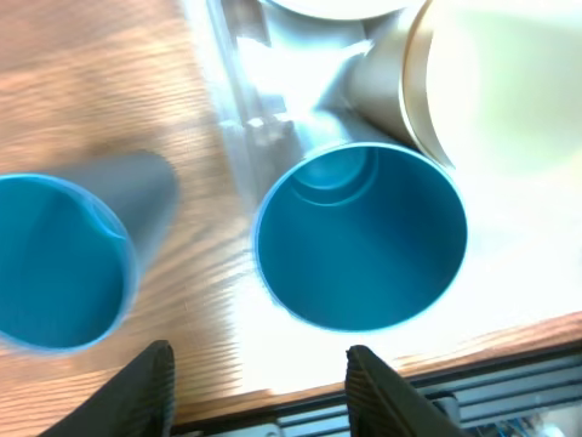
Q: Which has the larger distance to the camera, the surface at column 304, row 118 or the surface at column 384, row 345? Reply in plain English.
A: The surface at column 384, row 345.
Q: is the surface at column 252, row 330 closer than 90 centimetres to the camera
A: Yes.
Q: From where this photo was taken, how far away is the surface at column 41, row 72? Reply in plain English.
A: 29.9 centimetres from the camera.
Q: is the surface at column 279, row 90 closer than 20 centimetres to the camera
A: No.
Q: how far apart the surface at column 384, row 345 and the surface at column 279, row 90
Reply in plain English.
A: About 26.0 centimetres, straight-line.
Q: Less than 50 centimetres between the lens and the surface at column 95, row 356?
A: Yes.
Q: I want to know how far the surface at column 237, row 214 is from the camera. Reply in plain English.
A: I'd say 34.5 centimetres.
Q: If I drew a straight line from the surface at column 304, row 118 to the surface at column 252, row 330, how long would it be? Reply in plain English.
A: About 20.4 centimetres apart.
